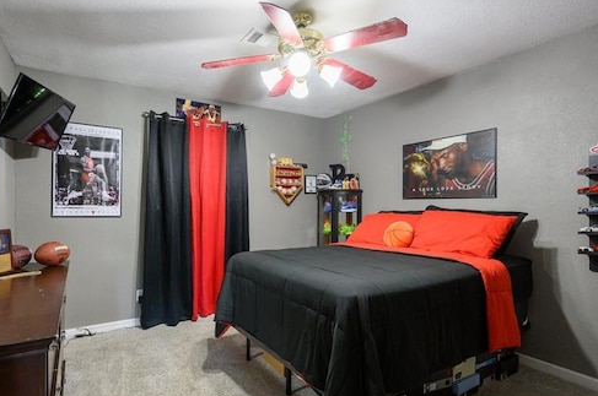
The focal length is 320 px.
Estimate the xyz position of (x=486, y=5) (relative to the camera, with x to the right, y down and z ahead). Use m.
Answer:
(1.12, -1.17, 2.08)

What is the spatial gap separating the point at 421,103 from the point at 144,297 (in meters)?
3.41

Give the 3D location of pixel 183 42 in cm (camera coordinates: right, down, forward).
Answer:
(-87, -117, 231)

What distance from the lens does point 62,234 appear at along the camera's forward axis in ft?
8.93

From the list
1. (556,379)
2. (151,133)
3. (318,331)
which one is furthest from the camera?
(151,133)

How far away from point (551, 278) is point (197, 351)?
109 inches

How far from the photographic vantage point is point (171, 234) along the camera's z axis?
313 centimetres

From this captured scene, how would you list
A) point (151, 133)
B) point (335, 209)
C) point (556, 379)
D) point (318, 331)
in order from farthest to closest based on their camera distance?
point (335, 209), point (151, 133), point (556, 379), point (318, 331)

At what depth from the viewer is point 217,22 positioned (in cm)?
207

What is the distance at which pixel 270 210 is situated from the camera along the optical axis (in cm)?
406

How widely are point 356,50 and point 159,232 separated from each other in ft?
8.07

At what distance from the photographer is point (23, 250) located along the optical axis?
5.82 feet

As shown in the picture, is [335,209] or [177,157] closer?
[177,157]

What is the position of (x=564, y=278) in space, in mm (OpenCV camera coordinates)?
(1875, 582, 2520)

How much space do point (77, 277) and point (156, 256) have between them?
72 centimetres

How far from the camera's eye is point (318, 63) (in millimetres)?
2201

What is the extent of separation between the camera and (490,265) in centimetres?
221

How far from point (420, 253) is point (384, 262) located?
468 millimetres

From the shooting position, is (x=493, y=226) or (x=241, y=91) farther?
(x=241, y=91)

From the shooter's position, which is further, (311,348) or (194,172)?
(194,172)

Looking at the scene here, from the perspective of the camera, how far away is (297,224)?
4295 mm

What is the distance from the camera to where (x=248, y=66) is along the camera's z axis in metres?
2.77

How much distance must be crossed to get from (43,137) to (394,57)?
286 centimetres
